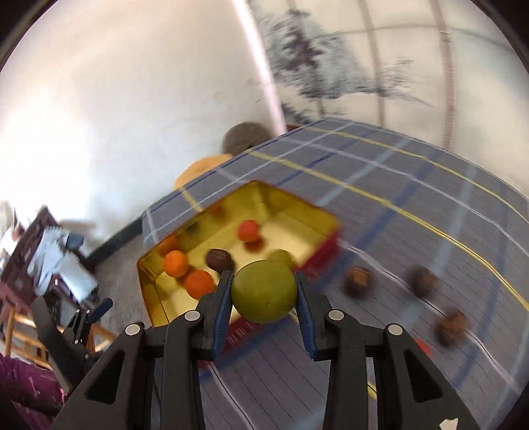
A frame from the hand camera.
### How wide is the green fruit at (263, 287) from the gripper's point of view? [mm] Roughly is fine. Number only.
34

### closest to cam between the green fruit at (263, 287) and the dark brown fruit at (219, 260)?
green fruit

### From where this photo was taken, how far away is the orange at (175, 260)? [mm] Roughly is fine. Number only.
265

